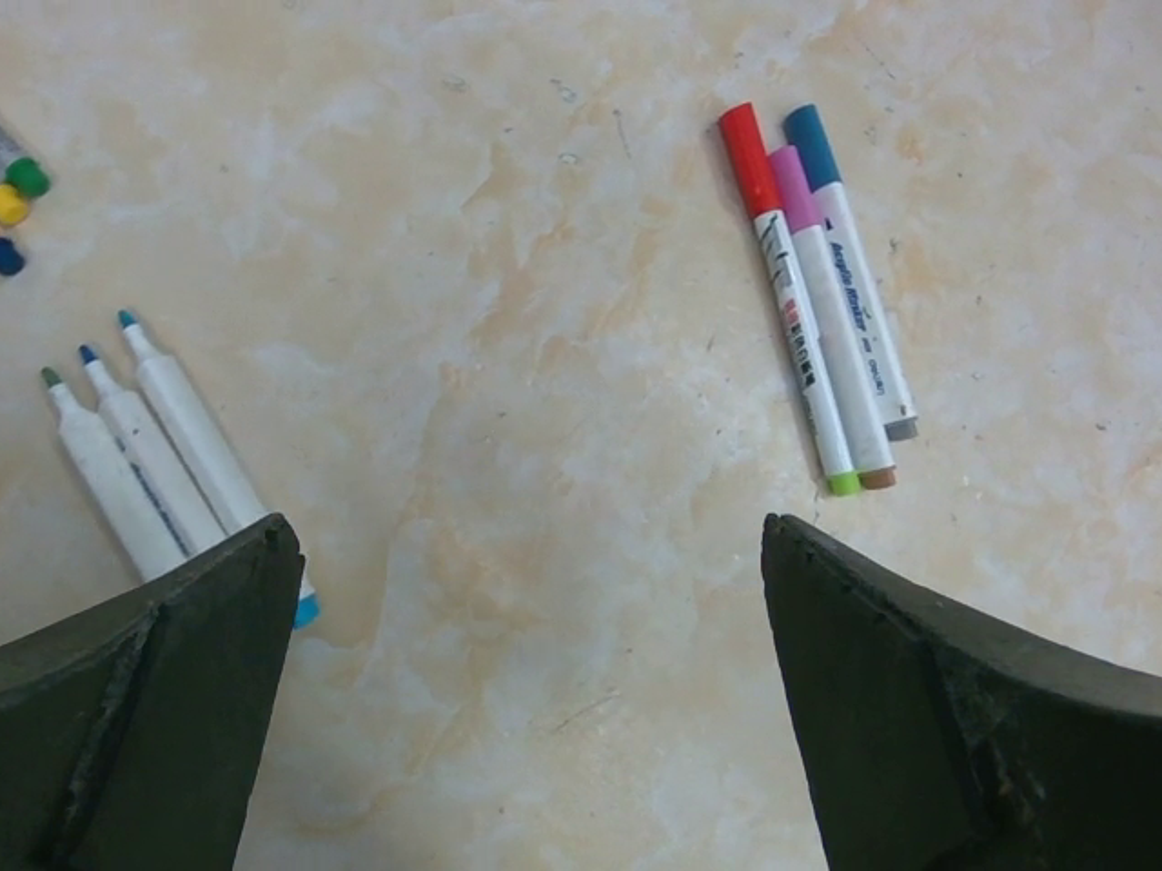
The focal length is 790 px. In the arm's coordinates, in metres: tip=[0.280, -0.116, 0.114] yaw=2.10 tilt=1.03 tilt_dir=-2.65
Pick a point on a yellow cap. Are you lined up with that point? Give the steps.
Yellow cap: pixel (6, 207)
Where the gripper would land if lowered straight down: (514, 547)
Error right in the image ≈ -0.155 m
Error up in the image ≈ 0.102 m
Image right, in the arm's axes = (cos(yaw), sin(yaw)) = (cos(2.10), sin(2.10)) = (-0.505, 0.863)
Image up, in the arm's axes = (-sin(yaw), cos(yaw)) = (-0.863, -0.505)
Move = error right · image right + error up · image up = -0.155 · (-0.505, 0.863) + 0.102 · (-0.863, -0.505) = (-0.010, -0.185) m
Goal = tip + move = (0.280, -0.116) + (-0.010, -0.185) = (0.270, -0.301) m
Length of the move = √((-0.010)² + (-0.185)²) = 0.185 m
Lined up (within 0.02 m)? 0.185 ≥ 0.02, so no
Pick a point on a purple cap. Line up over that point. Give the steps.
Purple cap: pixel (803, 216)
Where the gripper would land if lowered straight down: (514, 547)
Error right in the image ≈ 0.100 m
Error up in the image ≈ 0.113 m
Image right, in the arm's axes = (cos(yaw), sin(yaw)) = (cos(2.10), sin(2.10)) = (-0.505, 0.863)
Image up, in the arm's axes = (-sin(yaw), cos(yaw)) = (-0.863, -0.505)
Move = error right · image right + error up · image up = 0.100 · (-0.505, 0.863) + 0.113 · (-0.863, -0.505) = (-0.148, 0.029) m
Goal = tip + move = (0.280, -0.116) + (-0.148, 0.029) = (0.132, -0.087) m
Length of the move = √((-0.148)² + 0.029²) = 0.151 m
Lined up to begin with (within 0.02 m)? 0.151 ≥ 0.02, so no
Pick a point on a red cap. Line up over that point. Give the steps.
Red cap: pixel (739, 122)
Where the gripper would land if lowered straight down: (514, 547)
Error right in the image ≈ 0.078 m
Error up in the image ≈ 0.145 m
Image right, in the arm's axes = (cos(yaw), sin(yaw)) = (cos(2.10), sin(2.10)) = (-0.505, 0.863)
Image up, in the arm's axes = (-sin(yaw), cos(yaw)) = (-0.863, -0.505)
Move = error right · image right + error up · image up = 0.078 · (-0.505, 0.863) + 0.145 · (-0.863, -0.505) = (-0.165, -0.006) m
Goal = tip + move = (0.280, -0.116) + (-0.165, -0.006) = (0.115, -0.122) m
Length of the move = √((-0.165)² + (-0.006)²) = 0.165 m
Lined up to begin with (within 0.02 m)? 0.165 ≥ 0.02, so no
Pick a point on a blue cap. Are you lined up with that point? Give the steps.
Blue cap: pixel (803, 122)
Where the gripper would land if lowered straight down: (514, 547)
Error right in the image ≈ 0.102 m
Error up in the image ≈ 0.149 m
Image right, in the arm's axes = (cos(yaw), sin(yaw)) = (cos(2.10), sin(2.10)) = (-0.505, 0.863)
Image up, in the arm's axes = (-sin(yaw), cos(yaw)) = (-0.863, -0.505)
Move = error right · image right + error up · image up = 0.102 · (-0.505, 0.863) + 0.149 · (-0.863, -0.505) = (-0.180, 0.013) m
Goal = tip + move = (0.280, -0.116) + (-0.180, 0.013) = (0.100, -0.103) m
Length of the move = √((-0.180)² + 0.013²) = 0.180 m
Lined up (within 0.02 m)? 0.180 ≥ 0.02, so no
